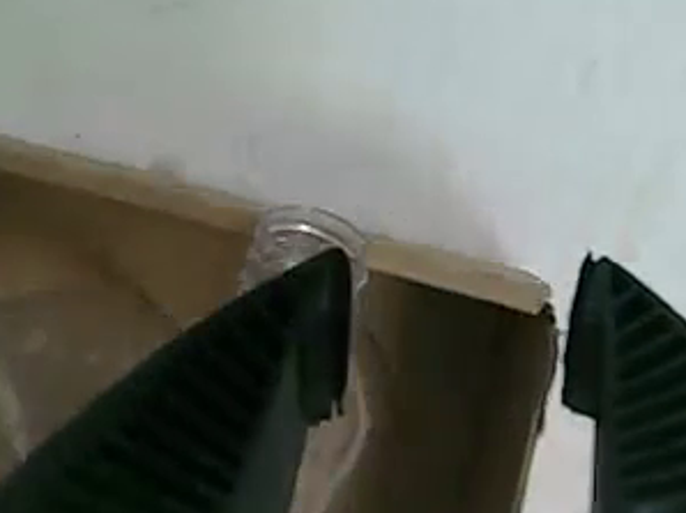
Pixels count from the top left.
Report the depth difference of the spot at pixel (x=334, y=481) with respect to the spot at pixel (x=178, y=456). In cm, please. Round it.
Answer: 15 cm.
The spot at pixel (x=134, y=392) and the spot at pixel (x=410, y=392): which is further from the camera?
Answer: The spot at pixel (x=410, y=392).
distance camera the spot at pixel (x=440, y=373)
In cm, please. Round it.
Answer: 25 cm.
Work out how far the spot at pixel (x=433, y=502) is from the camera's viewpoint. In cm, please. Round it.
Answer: 25 cm.
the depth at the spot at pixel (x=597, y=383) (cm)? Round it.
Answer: 12 cm.
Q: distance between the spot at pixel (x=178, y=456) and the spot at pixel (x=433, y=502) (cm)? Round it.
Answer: 15 cm.
